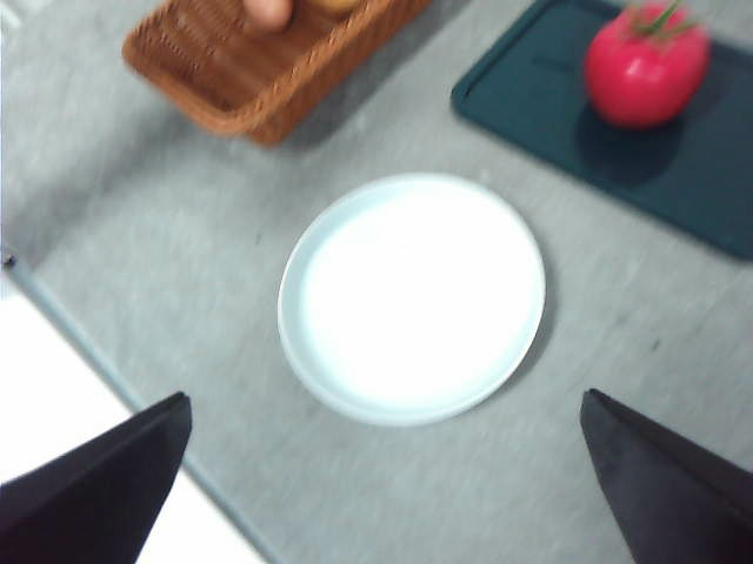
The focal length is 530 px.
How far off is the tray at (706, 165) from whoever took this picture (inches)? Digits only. 14
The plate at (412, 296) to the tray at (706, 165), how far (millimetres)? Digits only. 222
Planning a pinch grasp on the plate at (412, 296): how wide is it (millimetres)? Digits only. 187
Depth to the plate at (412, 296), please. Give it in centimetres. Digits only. 38
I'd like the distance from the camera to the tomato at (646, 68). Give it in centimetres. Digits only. 34
